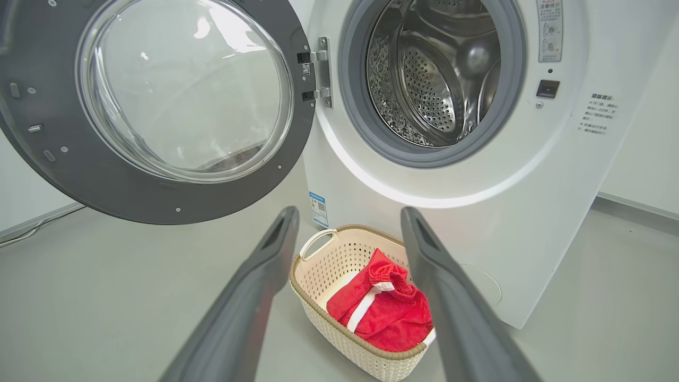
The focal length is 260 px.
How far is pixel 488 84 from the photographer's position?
651 mm

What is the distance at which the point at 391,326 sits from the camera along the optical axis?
484 mm

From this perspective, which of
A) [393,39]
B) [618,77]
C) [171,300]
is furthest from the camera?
[393,39]

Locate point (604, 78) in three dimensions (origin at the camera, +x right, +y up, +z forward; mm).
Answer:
(300, 145, 276)

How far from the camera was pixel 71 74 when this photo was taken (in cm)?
29.8

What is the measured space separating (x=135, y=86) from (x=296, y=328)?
1.661 ft

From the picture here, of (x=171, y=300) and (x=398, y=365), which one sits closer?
(x=398, y=365)

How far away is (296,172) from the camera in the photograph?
1169mm

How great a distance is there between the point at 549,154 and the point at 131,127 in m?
0.543

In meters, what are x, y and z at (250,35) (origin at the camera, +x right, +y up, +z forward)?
(-0.120, 0.237, 0.355)

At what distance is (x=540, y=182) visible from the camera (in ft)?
1.198

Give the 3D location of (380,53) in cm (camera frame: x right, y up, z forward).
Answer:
(12.0, 44.2, 74.2)

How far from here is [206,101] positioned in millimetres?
350

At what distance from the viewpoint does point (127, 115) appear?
0.313 meters

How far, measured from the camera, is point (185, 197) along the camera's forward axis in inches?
17.29

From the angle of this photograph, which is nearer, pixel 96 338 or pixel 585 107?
pixel 585 107

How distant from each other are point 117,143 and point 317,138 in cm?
38.0

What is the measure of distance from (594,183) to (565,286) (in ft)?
1.413

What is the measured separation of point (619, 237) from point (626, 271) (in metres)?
0.158

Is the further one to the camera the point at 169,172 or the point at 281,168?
the point at 281,168

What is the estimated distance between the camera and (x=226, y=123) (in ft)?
1.235

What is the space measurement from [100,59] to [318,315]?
465 mm

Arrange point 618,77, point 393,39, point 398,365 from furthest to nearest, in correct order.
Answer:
point 393,39 → point 398,365 → point 618,77
